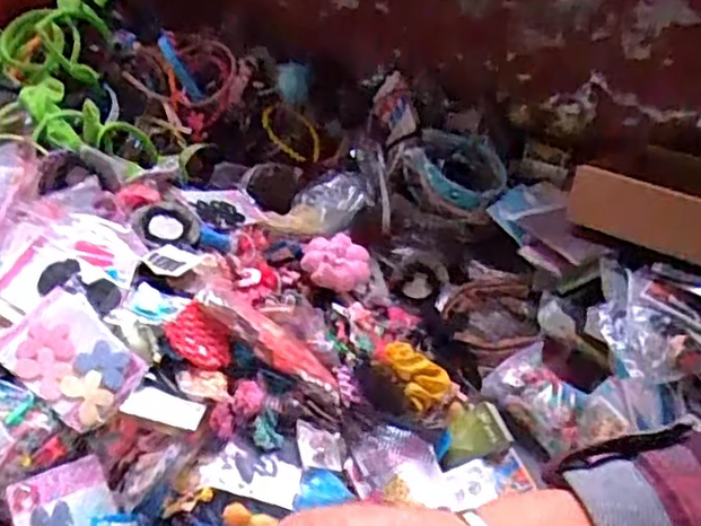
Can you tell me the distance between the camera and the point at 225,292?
914 mm

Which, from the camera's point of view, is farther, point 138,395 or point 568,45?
point 568,45

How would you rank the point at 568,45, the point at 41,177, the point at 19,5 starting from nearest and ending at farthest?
the point at 41,177
the point at 568,45
the point at 19,5

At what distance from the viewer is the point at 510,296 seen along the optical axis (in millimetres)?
1064

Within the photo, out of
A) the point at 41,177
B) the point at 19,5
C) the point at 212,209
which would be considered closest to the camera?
the point at 41,177

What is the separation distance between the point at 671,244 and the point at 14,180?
34.58 inches

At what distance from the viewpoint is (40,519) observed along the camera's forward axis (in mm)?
718

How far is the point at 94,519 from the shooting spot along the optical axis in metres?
0.745

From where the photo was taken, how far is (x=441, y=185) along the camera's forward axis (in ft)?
3.640

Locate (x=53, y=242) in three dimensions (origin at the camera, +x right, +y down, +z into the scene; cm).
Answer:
(-34.9, -2.5, 84.2)

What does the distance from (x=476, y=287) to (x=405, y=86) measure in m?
0.548

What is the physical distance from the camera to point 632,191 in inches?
38.22

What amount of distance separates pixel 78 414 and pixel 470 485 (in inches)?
17.42

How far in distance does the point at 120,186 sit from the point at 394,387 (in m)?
0.479

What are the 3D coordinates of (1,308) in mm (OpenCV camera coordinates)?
(-387, 51, 792)

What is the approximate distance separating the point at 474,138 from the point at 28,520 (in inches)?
32.84

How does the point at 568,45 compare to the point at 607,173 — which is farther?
the point at 568,45

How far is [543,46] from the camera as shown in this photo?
129.9 cm

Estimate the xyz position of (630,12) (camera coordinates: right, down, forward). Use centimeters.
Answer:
(46.1, -41.2, 119.6)

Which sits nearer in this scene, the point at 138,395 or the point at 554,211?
the point at 138,395

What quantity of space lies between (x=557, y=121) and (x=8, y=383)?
106.5cm

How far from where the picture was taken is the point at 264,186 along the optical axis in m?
1.270

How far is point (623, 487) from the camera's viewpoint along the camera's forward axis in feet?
0.985
